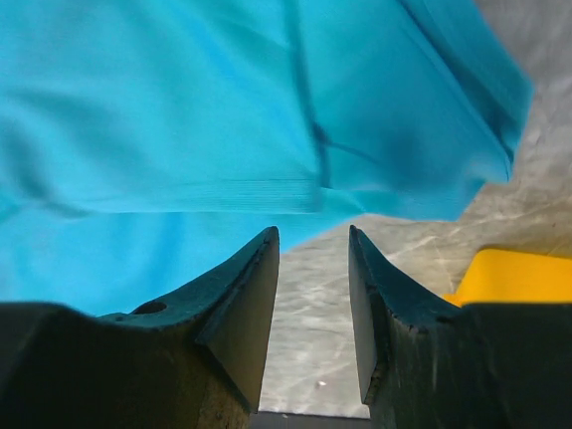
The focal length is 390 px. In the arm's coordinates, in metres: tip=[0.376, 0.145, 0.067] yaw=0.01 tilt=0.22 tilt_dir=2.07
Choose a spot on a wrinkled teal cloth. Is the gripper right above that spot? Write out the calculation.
Wrinkled teal cloth: at (200, 100)
Spot straight below the gripper: (326, 163)
Error right in the picture ≈ -0.057 m
Error up in the picture ≈ 0.030 m
Picture right, in the arm's axes = (cos(yaw), sin(yaw)) = (cos(0.01), sin(0.01)) = (1.000, 0.010)
Picture up, in the arm's axes = (-sin(yaw), cos(yaw)) = (-0.010, 1.000)
Move = error right · picture right + error up · picture up = -0.057 · (1.000, 0.010) + 0.030 · (-0.010, 1.000) = (-0.057, 0.029) m
Goal = tip + move = (0.376, 0.145) + (-0.057, 0.029) = (0.319, 0.174) m
Length of the move = √((-0.057)² + 0.029²) = 0.064 m
Lined up (within 0.02 m)? 0.064 ≥ 0.02, so no
